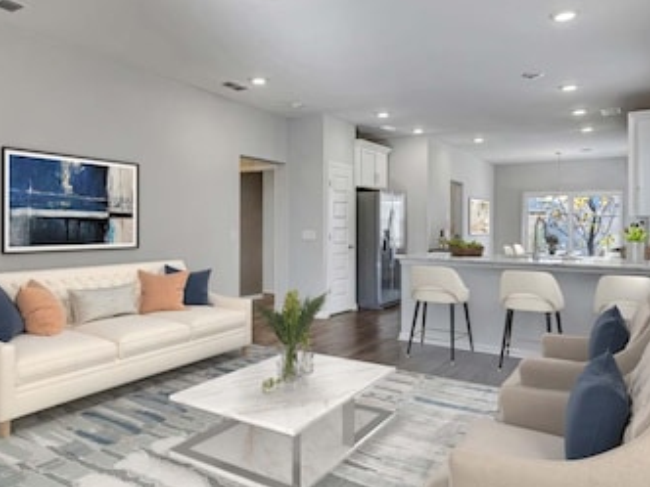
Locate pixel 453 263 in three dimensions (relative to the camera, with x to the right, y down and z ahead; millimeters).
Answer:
(1193, 178, 5267)

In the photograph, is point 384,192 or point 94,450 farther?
point 384,192

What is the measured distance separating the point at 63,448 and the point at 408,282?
3640 mm

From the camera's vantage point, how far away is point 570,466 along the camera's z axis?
1.51m

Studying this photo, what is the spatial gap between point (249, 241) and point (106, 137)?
4.68 m

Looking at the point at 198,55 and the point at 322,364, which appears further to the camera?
the point at 198,55

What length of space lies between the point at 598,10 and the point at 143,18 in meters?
3.06

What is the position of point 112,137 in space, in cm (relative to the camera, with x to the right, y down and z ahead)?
(-192, -95, 449)

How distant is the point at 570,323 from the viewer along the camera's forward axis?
4997mm

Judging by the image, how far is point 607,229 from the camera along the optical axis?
39.8 ft

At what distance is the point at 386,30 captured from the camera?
388cm

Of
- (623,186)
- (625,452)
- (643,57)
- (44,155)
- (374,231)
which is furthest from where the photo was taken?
(623,186)

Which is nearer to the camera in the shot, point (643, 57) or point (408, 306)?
point (643, 57)

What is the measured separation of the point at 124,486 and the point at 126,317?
5.85ft

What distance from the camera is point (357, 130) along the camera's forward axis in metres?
7.92

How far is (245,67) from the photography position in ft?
15.3

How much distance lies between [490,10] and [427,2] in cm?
46

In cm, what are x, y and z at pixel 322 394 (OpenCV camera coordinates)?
(-4, 77, 273)

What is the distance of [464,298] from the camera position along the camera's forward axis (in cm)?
488

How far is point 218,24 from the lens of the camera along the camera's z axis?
3648mm

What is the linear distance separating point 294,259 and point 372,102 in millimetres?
2241

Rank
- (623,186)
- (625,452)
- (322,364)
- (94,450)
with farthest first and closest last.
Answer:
(623,186) > (322,364) > (94,450) > (625,452)

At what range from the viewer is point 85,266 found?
4.20 meters
